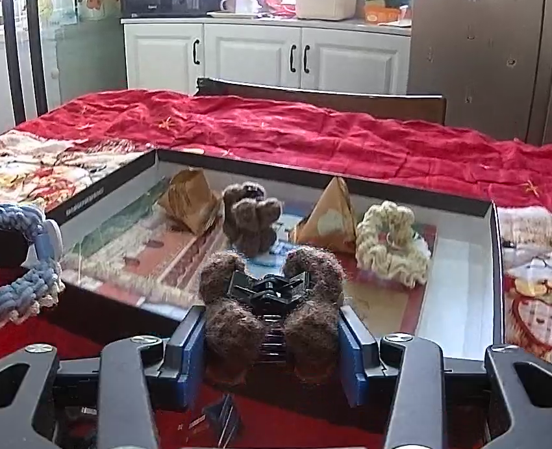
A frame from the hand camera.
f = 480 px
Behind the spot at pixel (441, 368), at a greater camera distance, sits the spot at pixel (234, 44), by 185 cm.
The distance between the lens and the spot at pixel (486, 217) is 37 cm.
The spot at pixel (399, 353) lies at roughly 10 cm from the camera.
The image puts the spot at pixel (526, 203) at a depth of 44 cm.
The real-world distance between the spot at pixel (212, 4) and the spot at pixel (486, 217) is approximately 197 cm.
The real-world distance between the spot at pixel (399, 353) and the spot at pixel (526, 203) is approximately 41 cm.
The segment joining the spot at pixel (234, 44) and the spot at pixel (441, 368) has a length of 202 cm.
